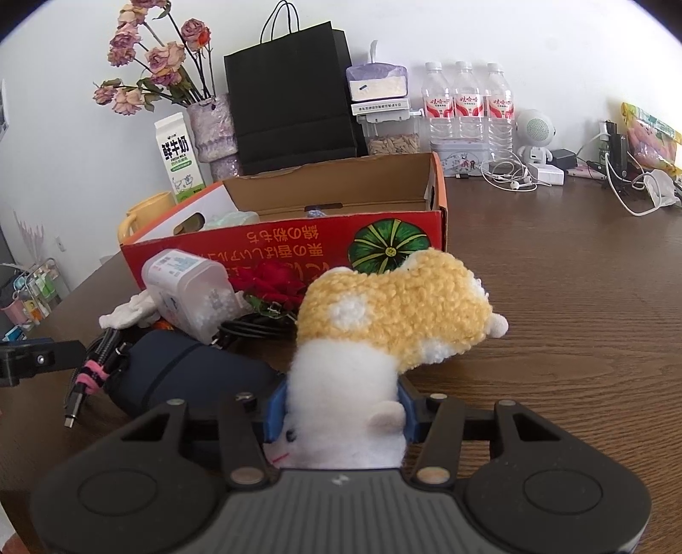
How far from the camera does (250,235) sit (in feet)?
0.76

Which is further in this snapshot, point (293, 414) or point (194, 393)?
point (194, 393)

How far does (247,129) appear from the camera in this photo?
56.5 cm

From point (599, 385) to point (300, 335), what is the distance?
17.7cm

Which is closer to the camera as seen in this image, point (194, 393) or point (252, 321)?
point (194, 393)

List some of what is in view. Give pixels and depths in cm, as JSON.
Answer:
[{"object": "yellow-and-white plush toy", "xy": [395, 307], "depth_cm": 13.3}, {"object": "red rose", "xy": [273, 286], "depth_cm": 20.7}]

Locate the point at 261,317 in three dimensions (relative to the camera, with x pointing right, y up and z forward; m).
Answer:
(-0.057, -0.007, 0.218)

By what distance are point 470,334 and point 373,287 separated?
48 millimetres

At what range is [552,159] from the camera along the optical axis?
1.610 ft

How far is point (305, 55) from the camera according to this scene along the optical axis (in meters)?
0.45

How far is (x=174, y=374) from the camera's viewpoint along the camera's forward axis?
169 millimetres

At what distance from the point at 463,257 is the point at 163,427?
10.74 inches

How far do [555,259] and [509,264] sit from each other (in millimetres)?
54

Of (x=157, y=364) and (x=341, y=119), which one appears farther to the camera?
(x=341, y=119)

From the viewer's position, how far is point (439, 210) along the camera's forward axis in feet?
0.63

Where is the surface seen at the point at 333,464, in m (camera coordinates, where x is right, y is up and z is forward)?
(-0.003, -0.050, 0.094)

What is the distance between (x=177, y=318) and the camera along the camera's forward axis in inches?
8.81

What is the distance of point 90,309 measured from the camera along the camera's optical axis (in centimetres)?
34.2
